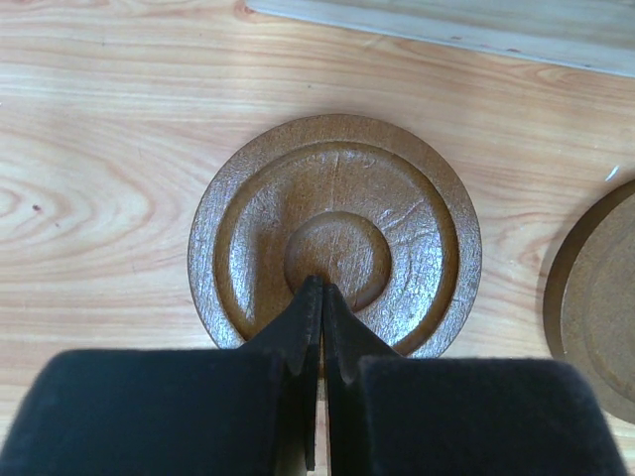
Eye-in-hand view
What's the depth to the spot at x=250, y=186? ~0.140m
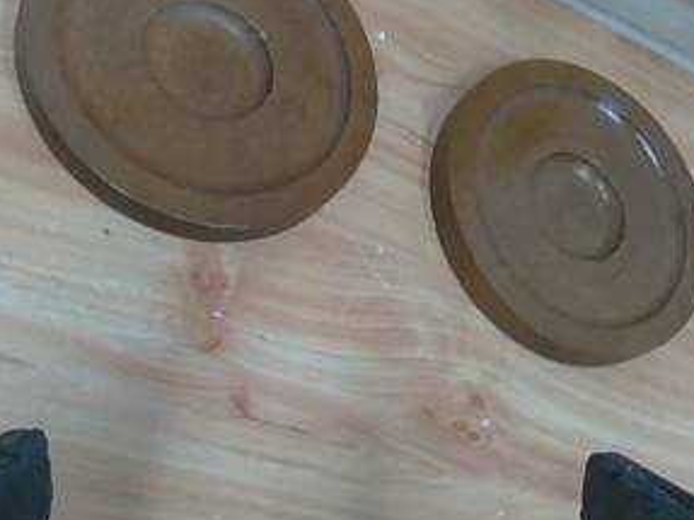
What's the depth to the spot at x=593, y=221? ~0.333m
